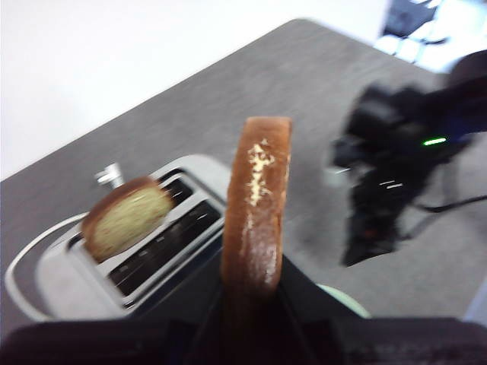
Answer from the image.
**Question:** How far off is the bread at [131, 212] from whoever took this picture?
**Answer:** 15.7 in

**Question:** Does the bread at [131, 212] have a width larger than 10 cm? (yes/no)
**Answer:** no

